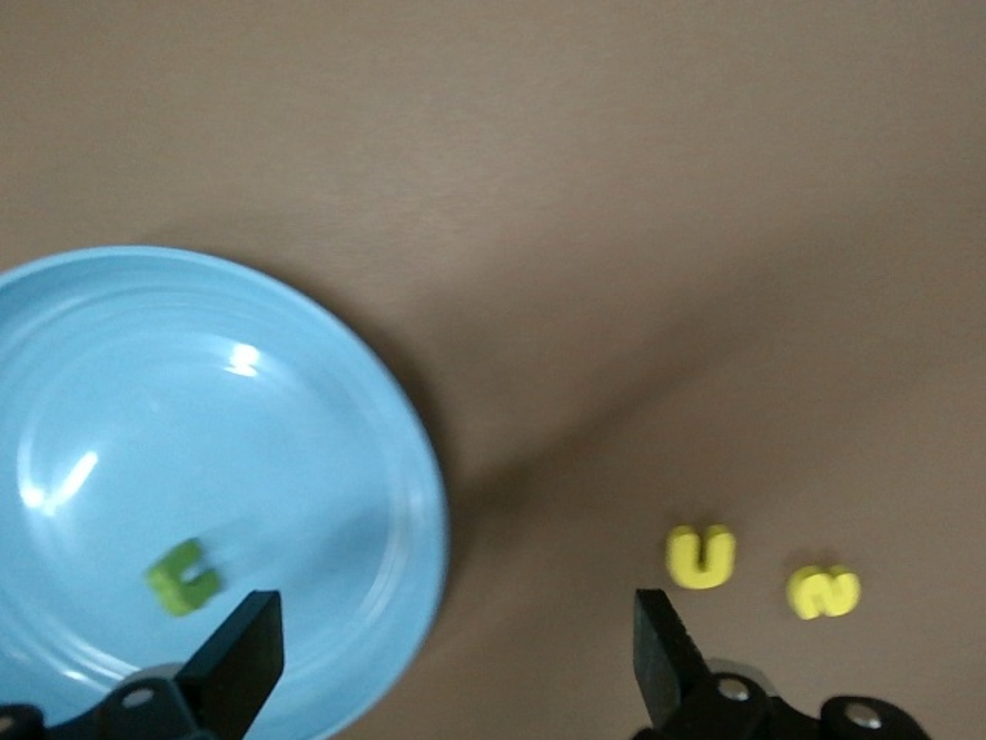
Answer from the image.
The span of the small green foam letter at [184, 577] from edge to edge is 2 centimeters.
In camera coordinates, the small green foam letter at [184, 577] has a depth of 22 centimeters.
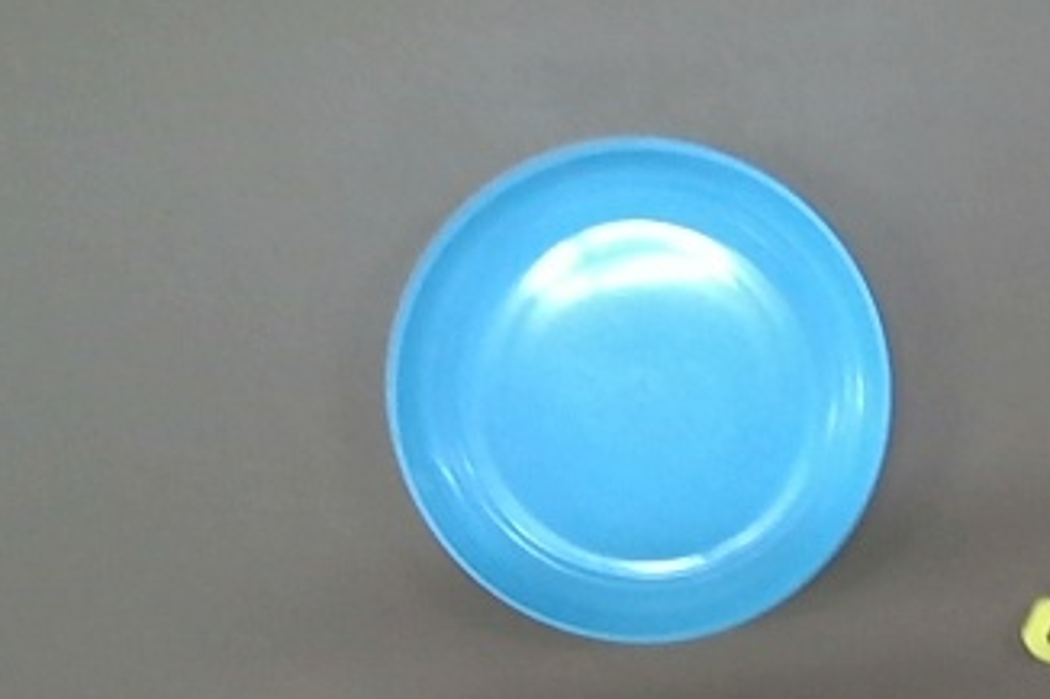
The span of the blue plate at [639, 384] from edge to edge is 20 centimeters.
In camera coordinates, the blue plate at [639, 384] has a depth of 51 centimeters.
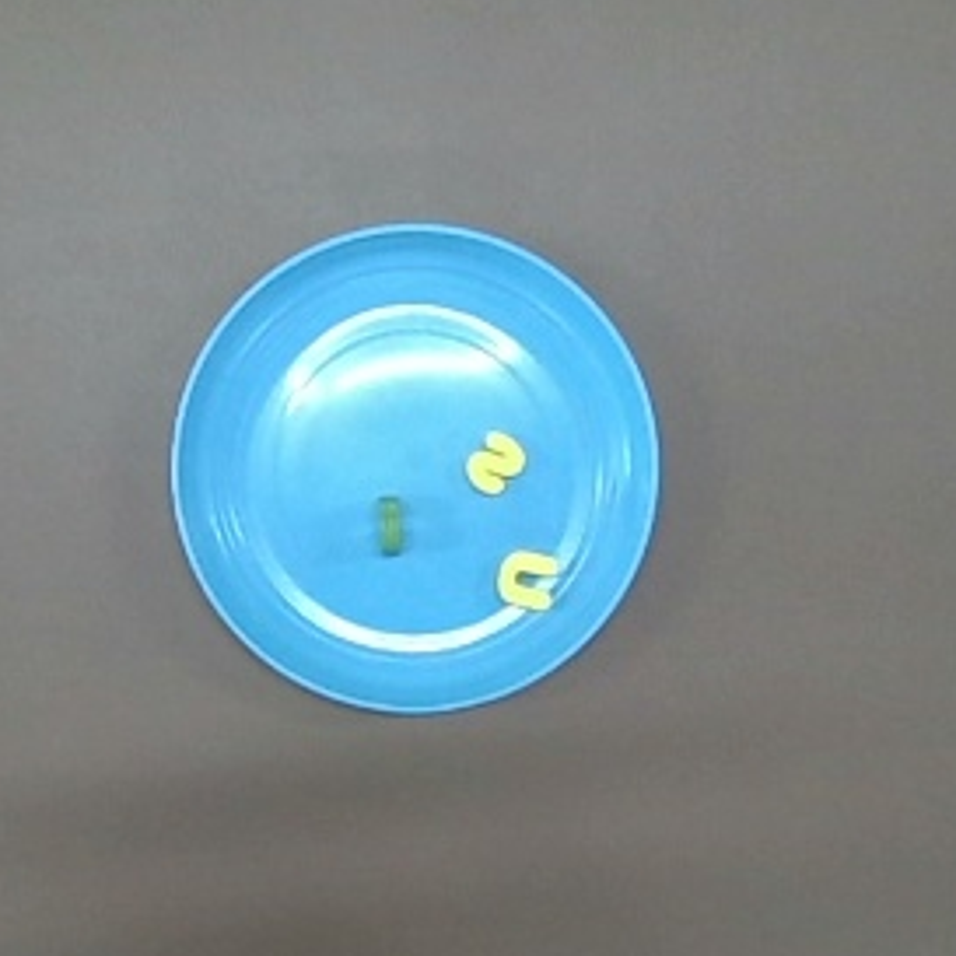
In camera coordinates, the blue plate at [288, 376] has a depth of 56 centimeters.
